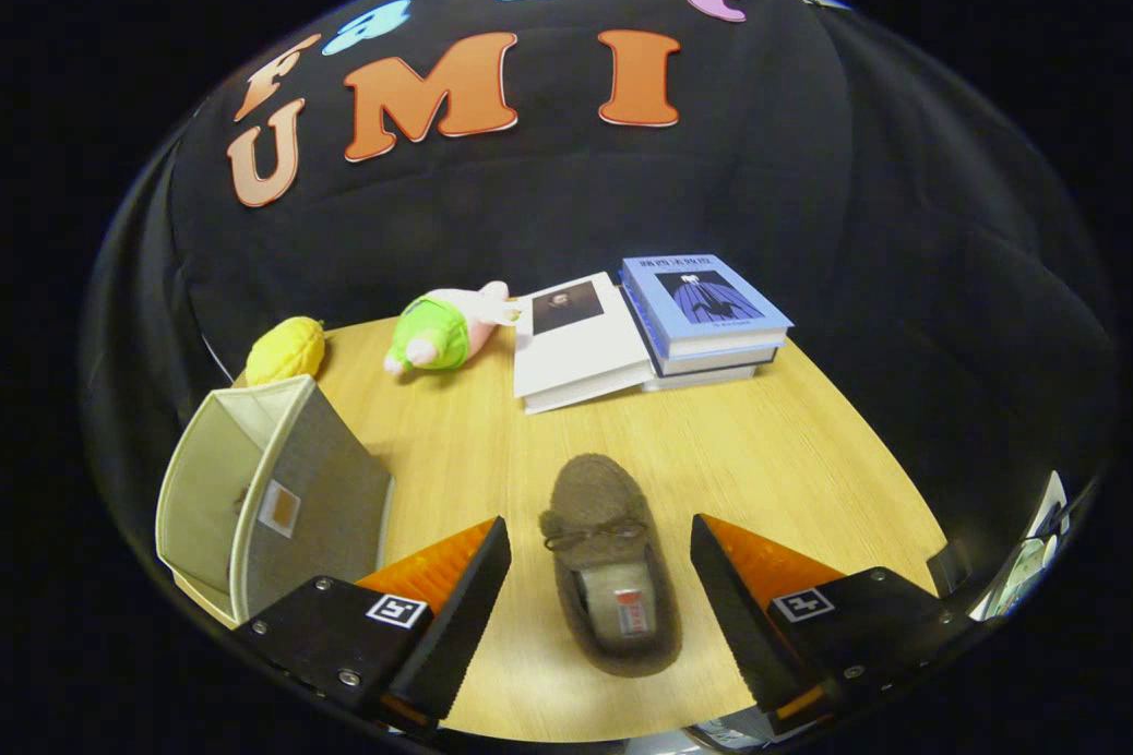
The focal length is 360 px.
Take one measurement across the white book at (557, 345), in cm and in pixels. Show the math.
True size ≈ 16.1 cm
Edge pixels: (515, 358), (634, 324)
Size in pixels = √((634 − 515)² + (358 − 324)²) = 124 px
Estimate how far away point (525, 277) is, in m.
0.71
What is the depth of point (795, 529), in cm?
26.5
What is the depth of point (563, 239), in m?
0.67
